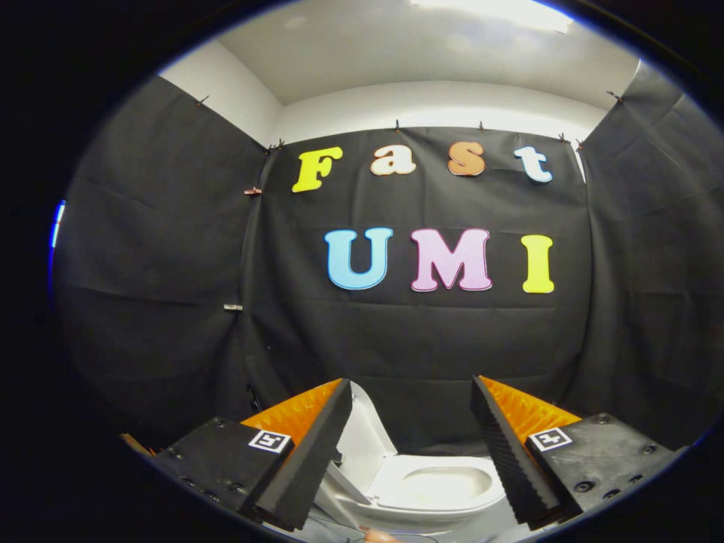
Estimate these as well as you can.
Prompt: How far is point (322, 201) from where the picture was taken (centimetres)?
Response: 129.4

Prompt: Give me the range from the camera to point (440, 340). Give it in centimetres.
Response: 90.7

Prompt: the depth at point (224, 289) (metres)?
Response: 1.103

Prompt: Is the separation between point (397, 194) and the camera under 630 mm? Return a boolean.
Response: False

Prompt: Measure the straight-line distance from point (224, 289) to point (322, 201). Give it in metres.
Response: 0.728

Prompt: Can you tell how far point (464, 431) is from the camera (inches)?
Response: 31.4

